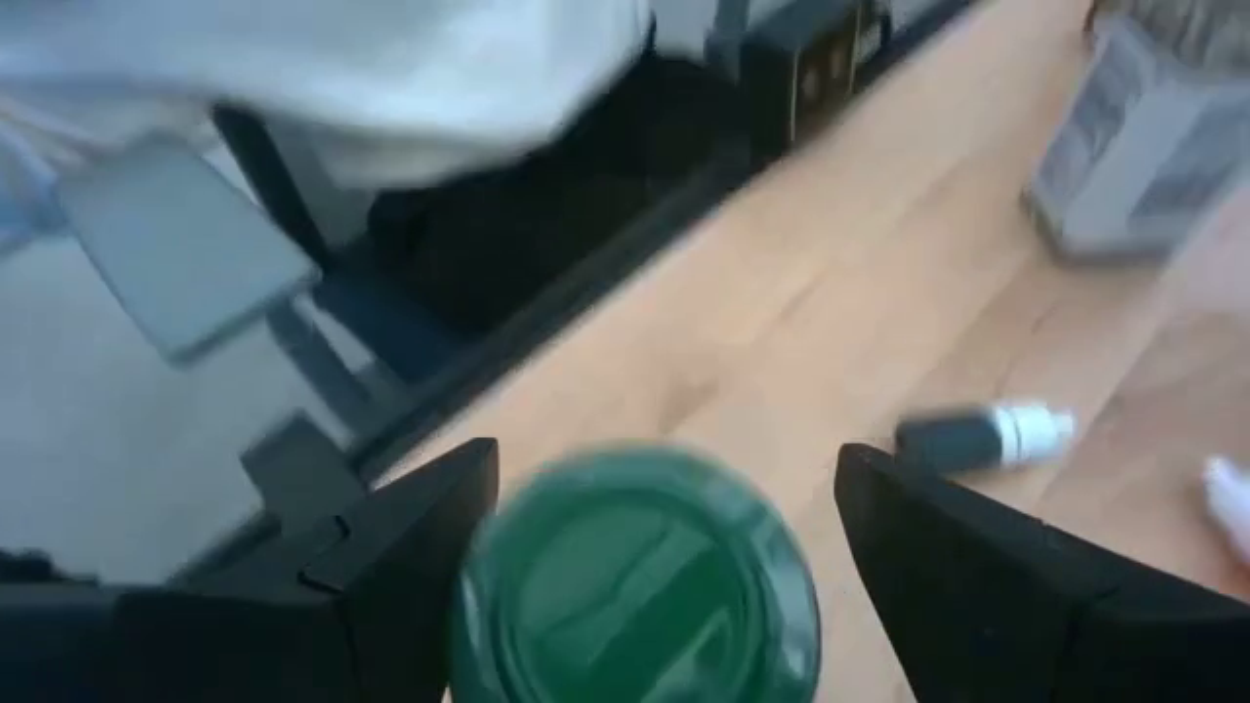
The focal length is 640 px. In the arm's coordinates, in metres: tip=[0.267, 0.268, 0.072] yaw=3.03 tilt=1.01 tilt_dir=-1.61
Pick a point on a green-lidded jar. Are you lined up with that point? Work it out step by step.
Green-lidded jar: at (635, 594)
Where the gripper would land if lowered vertically: (689, 604)
Error right in the picture ≈ -0.006 m
Error up in the picture ≈ -0.028 m
Picture right, in the arm's axes = (cos(yaw), sin(yaw)) = (cos(3.03), sin(3.03)) = (-0.994, 0.111)
Picture up, in the arm's axes = (-sin(yaw), cos(yaw)) = (-0.111, -0.994)
Move = error right × picture right + error up × picture up = -0.006 × (-0.994, 0.111) + (-0.028) × (-0.111, -0.994) = (0.009, 0.027) m
New position = tip + move = (0.267, 0.268) + (0.009, 0.027) = (0.276, 0.295) m
Distance to move = √(0.009² + 0.027²) = 0.028 m
Lined up (within 0.02 m)? 0.028 ≥ 0.02, so no
